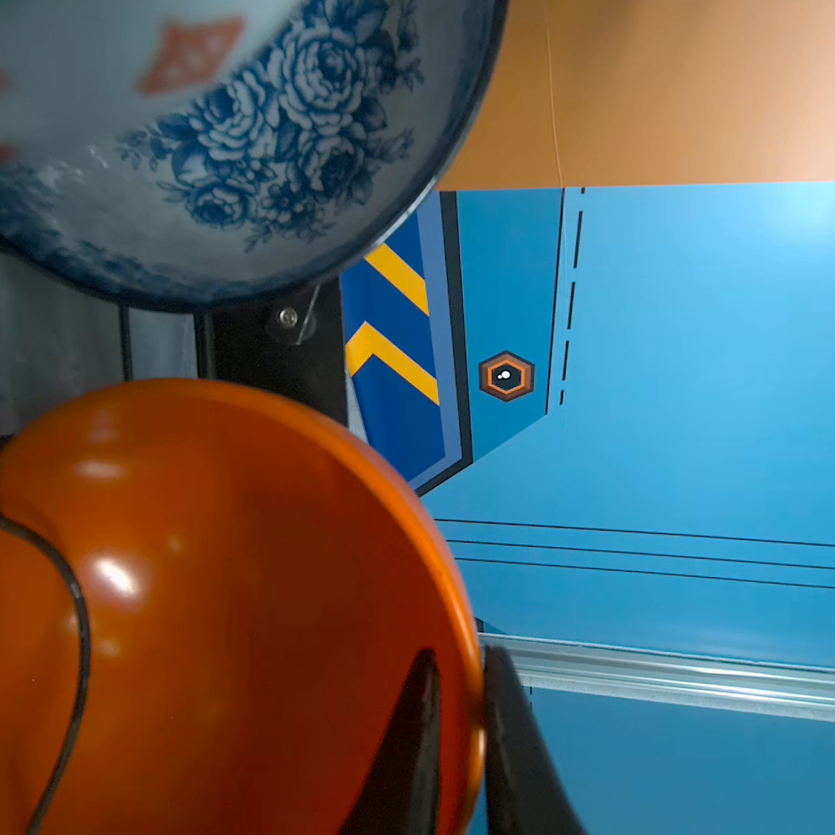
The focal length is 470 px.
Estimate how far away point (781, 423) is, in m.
0.370
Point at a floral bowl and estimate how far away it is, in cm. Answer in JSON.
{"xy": [233, 201], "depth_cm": 10.4}
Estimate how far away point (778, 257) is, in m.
0.288
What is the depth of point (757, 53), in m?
0.227
